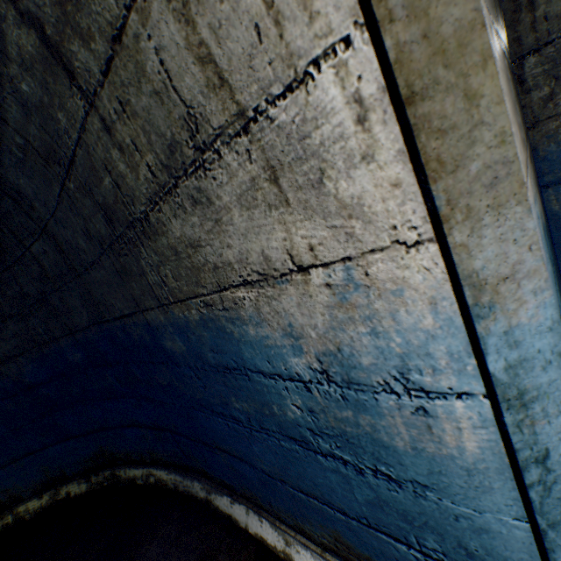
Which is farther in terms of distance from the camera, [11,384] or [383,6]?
[11,384]

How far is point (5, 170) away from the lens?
1454 millimetres

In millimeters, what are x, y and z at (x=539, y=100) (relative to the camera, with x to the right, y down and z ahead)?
(1307, -909, 1415)

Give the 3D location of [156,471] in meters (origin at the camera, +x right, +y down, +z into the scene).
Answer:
(-1.15, 1.76, 2.59)

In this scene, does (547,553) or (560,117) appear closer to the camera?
(547,553)

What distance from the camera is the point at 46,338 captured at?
97.3 inches

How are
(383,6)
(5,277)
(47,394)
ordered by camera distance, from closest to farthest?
(383,6)
(5,277)
(47,394)

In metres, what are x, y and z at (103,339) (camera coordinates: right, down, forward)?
(-1.29, 0.43, 2.05)

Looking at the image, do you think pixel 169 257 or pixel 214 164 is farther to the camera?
pixel 169 257

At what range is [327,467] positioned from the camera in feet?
3.30

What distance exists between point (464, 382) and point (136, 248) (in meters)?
1.17

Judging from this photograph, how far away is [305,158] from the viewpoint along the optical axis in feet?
1.73

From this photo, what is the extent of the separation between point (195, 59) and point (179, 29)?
0.19 feet

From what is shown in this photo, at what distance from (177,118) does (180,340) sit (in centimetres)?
95

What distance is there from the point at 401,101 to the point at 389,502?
3.49 ft

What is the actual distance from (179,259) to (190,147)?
15.9 inches

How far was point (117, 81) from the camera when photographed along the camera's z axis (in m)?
0.74

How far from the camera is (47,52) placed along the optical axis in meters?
0.81

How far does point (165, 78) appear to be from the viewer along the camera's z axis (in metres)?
0.64

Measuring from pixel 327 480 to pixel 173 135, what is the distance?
1.25 m

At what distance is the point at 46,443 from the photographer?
292 centimetres

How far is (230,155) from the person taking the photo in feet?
2.09

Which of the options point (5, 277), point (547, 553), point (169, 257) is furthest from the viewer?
point (5, 277)
